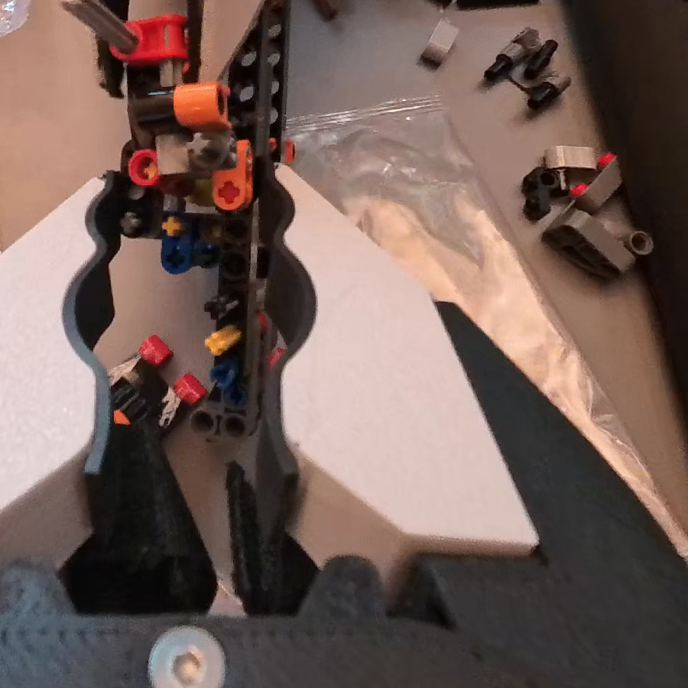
The distance from the camera to the surface at (x=666, y=355) minus the distance to the surface at (x=464, y=319) comes out to 4.9 inches.
Looking at the surface at (x=48, y=427) and the surface at (x=410, y=70), what sits nearer the lens is the surface at (x=48, y=427).
From the surface at (x=666, y=355) to the surface at (x=581, y=234) it is 1.8 inches.
From the surface at (x=464, y=319) to the surface at (x=410, y=70) it is 6.3 inches.
The estimated depth of the surface at (x=615, y=449) from the camera is 7.4 inches.
